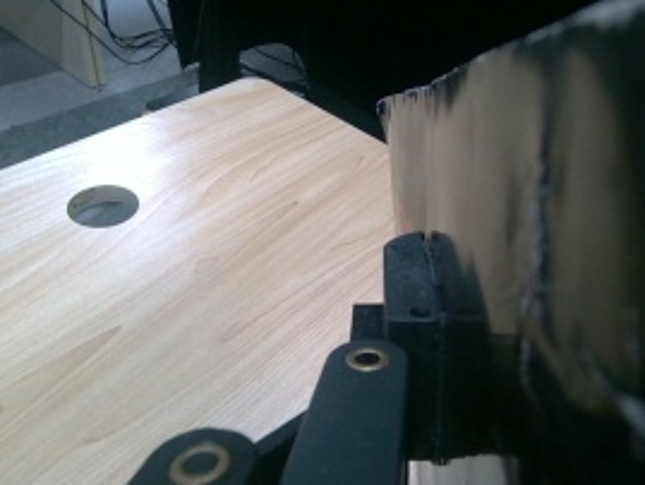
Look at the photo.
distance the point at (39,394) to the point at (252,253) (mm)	162
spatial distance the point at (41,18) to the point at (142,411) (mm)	1692
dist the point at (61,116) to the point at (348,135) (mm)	1254
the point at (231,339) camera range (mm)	347
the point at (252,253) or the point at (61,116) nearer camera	point at (252,253)
